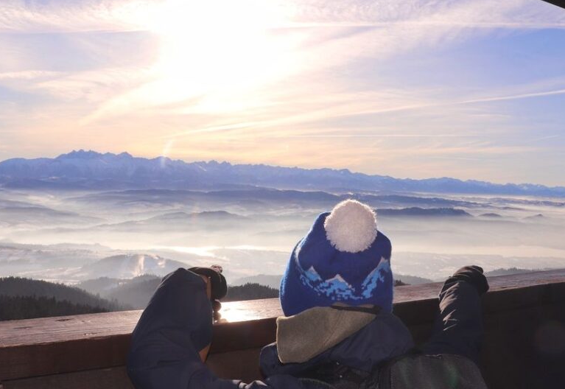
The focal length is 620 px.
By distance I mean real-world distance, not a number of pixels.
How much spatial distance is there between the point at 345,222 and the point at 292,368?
380mm

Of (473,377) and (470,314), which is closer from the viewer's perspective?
(473,377)

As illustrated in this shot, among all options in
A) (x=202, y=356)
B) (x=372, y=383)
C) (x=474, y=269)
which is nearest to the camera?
(x=372, y=383)

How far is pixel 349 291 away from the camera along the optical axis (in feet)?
5.03

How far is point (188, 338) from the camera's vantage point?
1497mm

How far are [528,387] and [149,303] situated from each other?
86.9 inches

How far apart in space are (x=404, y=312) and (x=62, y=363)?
1.27 meters

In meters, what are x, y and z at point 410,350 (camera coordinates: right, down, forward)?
(0.32, 0.39, 1.53)

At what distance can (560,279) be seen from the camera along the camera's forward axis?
3.33 meters

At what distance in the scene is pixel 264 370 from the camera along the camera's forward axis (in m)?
1.61

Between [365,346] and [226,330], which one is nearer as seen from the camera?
[365,346]

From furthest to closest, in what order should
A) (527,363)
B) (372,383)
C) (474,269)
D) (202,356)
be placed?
1. (527,363)
2. (474,269)
3. (202,356)
4. (372,383)

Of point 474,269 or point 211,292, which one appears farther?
point 474,269

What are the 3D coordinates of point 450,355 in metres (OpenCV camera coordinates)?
(0.41, 0.39, 1.48)

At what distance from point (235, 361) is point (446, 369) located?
0.81m

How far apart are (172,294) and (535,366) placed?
224 cm

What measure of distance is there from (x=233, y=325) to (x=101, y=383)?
1.38ft

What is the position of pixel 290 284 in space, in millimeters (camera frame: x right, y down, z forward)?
(21, 231, 1603)

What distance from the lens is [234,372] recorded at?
203cm

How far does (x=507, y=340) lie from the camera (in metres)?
2.92

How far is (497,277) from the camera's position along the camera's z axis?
3.43 metres

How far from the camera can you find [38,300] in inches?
87.4

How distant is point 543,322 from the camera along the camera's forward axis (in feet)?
10.3
